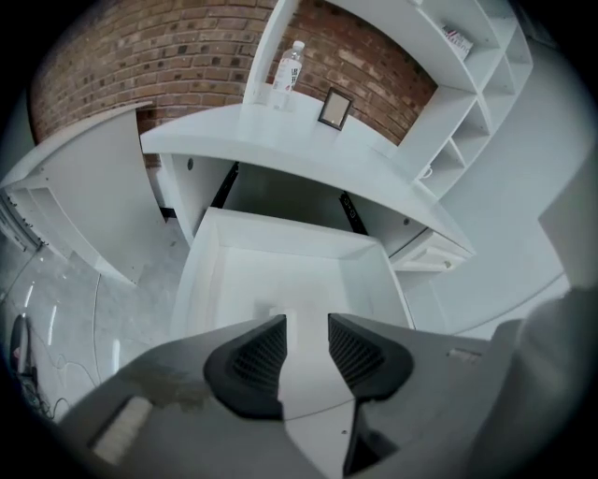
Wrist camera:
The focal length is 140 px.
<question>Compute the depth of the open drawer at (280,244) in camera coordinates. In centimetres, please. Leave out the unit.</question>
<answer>24.8</answer>
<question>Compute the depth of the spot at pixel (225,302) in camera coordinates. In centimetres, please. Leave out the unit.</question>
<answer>18.2</answer>
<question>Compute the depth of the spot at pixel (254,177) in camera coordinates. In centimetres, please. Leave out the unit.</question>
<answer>42.5</answer>
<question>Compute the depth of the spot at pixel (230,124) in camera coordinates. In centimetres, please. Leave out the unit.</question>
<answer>11.2</answer>
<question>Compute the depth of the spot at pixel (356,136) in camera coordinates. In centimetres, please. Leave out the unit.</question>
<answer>54.0</answer>
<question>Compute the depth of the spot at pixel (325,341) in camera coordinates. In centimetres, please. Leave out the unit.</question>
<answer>19.7</answer>
